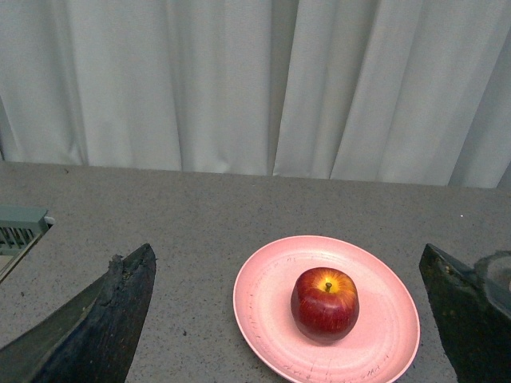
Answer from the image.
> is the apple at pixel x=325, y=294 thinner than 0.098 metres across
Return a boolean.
True
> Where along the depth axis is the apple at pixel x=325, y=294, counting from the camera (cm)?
About 34.4 centimetres from the camera.
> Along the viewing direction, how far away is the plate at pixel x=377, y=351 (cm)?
About 36.7 centimetres from the camera.
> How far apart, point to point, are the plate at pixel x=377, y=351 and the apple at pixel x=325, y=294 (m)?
Roughly 0.102 metres in a straight line.
